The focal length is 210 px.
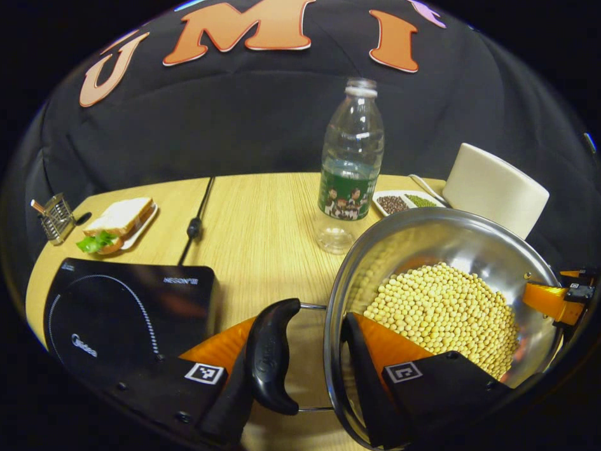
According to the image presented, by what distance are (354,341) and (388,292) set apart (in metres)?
0.095

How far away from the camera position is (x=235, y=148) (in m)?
0.453

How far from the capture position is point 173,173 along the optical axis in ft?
1.530

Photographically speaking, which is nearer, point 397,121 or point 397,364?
point 397,364

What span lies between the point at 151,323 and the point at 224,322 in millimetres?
77

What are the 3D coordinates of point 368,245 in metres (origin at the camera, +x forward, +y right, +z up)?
(0.150, 0.052, -0.017)

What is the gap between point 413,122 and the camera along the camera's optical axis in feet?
1.379

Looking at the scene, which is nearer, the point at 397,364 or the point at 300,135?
the point at 397,364

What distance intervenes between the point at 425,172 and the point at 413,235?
49.5cm

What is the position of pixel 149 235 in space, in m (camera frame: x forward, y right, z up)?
(0.266, -0.248, -0.018)

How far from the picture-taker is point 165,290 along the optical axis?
14.4 centimetres

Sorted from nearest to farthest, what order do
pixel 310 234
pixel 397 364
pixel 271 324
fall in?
pixel 397 364
pixel 271 324
pixel 310 234

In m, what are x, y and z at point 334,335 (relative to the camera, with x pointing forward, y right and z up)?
(0.095, 0.019, -0.068)

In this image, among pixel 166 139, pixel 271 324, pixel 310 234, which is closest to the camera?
pixel 271 324

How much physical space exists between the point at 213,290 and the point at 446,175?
73.8 centimetres

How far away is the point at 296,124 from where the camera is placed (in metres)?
0.426

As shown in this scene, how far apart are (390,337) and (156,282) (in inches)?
7.77

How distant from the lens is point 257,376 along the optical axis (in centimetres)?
6.5

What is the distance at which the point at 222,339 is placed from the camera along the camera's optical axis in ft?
0.313

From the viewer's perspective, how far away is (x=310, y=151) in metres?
0.484

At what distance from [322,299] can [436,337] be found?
13.0cm

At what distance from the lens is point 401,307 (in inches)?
6.26
